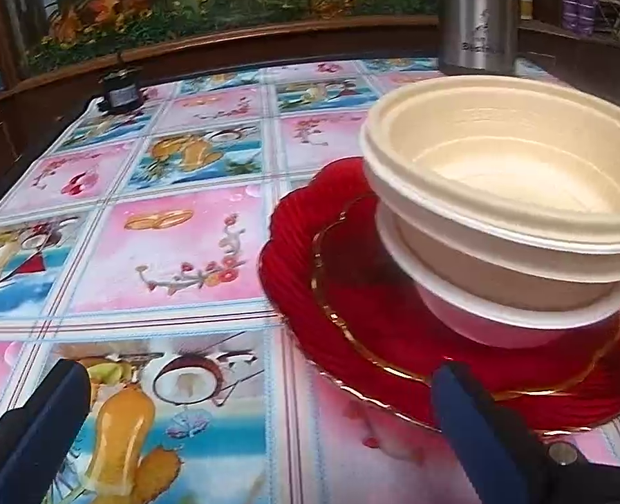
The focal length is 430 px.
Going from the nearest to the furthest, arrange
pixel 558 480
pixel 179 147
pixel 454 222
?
1. pixel 558 480
2. pixel 454 222
3. pixel 179 147

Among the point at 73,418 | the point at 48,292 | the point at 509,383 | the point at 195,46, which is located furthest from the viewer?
the point at 195,46

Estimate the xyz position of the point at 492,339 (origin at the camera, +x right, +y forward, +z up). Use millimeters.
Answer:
(77, 165, -36)

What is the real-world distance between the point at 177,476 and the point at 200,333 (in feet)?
0.265

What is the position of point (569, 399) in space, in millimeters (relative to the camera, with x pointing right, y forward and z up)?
(100, 133, -56)

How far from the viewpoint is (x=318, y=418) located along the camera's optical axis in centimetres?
17.0

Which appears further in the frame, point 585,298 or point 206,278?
point 206,278

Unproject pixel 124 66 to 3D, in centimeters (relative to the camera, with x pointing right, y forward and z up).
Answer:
(-58.4, 117.4, 59.7)

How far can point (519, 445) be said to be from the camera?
7.3cm

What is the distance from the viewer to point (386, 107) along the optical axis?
0.600ft

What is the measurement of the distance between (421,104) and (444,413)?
5.97 inches

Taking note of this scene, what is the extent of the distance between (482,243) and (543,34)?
5.105 ft

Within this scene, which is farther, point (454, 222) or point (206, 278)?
point (206, 278)

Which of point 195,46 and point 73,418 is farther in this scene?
point 195,46

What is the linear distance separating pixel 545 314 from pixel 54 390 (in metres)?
0.156

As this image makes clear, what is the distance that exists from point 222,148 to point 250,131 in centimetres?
4.5

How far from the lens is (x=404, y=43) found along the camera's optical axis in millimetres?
1269

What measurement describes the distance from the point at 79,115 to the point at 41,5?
99.1 cm

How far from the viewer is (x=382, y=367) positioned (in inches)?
6.06

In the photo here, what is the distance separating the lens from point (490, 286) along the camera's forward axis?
139 millimetres

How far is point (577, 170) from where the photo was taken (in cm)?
19.6

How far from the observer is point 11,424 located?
0.228ft

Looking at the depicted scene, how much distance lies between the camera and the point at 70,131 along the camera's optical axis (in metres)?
0.522
